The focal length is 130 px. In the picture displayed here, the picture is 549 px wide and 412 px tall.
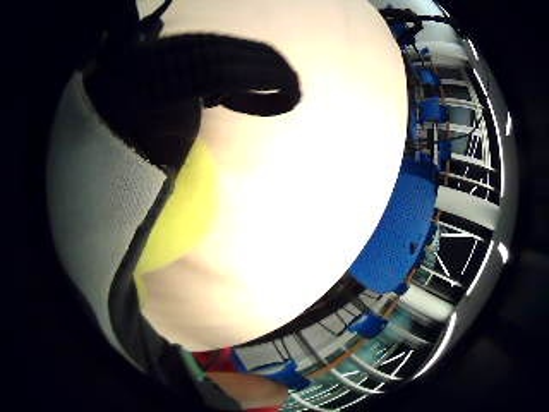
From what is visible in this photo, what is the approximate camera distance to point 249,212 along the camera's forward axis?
72 mm

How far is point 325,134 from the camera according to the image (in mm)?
79

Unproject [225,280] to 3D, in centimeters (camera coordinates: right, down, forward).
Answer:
(-3.5, 5.4, 7.2)

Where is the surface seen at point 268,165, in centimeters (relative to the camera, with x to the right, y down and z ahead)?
(-0.6, -1.8, 7.2)

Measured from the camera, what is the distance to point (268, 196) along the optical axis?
7.4cm

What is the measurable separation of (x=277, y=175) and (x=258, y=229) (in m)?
0.033

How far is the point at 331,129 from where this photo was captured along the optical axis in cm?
8.0

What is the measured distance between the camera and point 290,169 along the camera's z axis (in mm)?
75

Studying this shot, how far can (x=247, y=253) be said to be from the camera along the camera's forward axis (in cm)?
7.4

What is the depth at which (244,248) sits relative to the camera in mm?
74

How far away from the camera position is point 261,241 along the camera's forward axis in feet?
0.246

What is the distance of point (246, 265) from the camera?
0.244 ft

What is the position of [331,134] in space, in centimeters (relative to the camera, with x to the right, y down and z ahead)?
(3.7, -4.4, 8.0)
